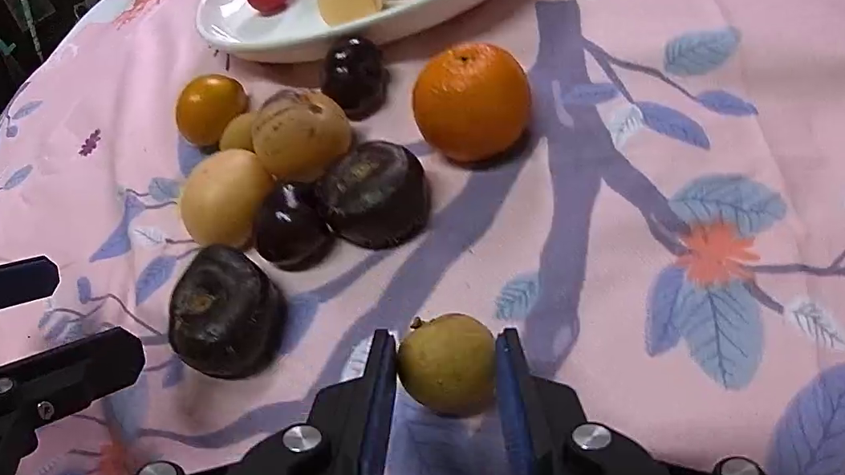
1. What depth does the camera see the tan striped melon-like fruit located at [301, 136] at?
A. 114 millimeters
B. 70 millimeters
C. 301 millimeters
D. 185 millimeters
D
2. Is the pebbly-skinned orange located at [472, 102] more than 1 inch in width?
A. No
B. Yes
B
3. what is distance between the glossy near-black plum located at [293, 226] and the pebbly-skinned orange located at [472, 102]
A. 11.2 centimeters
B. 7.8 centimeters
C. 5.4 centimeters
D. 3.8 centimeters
B
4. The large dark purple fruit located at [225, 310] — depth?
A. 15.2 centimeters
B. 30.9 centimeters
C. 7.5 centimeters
A
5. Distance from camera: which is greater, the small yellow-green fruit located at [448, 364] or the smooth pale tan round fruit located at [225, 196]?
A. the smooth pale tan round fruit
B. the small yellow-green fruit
A
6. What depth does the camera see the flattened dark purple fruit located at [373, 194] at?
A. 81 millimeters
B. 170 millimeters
B
